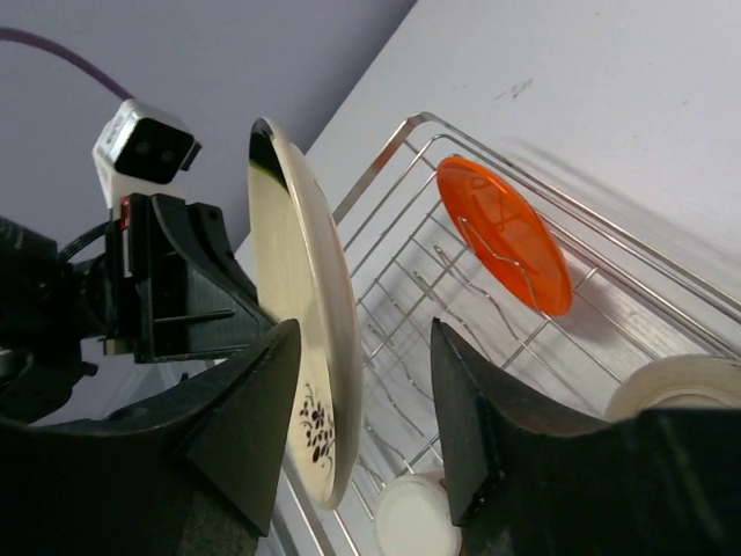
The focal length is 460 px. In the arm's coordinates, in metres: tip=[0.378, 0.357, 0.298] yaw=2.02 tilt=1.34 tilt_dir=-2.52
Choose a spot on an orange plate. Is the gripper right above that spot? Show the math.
Orange plate: at (492, 217)
Where the gripper would land: (584, 413)
Offset right in the image ≈ -0.015 m
Offset up in the image ≈ 0.129 m
Image right, in the arm's axes = (cos(yaw), sin(yaw)) = (cos(2.02), sin(2.02)) = (-0.434, 0.901)
Image up, in the arm's axes = (-sin(yaw), cos(yaw)) = (-0.901, -0.434)
Move = offset right × image right + offset up × image up = -0.015 × (-0.434, 0.901) + 0.129 × (-0.901, -0.434) = (-0.110, -0.070) m
Goal = tip + move = (0.378, 0.357) + (-0.110, -0.070) = (0.268, 0.287) m
Distance to move = √((-0.110)² + (-0.070)²) = 0.130 m
Lined up (within 0.02 m)? 0.130 ≥ 0.02, so no
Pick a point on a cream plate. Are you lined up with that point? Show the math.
Cream plate: at (317, 298)
Where the gripper would land: (584, 413)
Offset right in the image ≈ 0.009 m, ignoring height (the point only appears left of the landing spot because of the viewpoint)
Offset up in the image ≈ 0.000 m
Image right, in the arm's axes = (cos(yaw), sin(yaw)) = (cos(2.02), sin(2.02)) = (-0.434, 0.901)
Image up, in the arm's axes = (-sin(yaw), cos(yaw)) = (-0.901, -0.434)
Move = offset right × image right + offset up × image up = 0.009 × (-0.434, 0.901) + 0.000 × (-0.901, -0.434) = (-0.004, 0.008) m
Goal = tip + move = (0.378, 0.357) + (-0.004, 0.008) = (0.374, 0.365) m
Distance to move = √((-0.004)² + 0.008²) = 0.009 m
Lined up (within 0.02 m)? 0.009 < 0.02, so yes
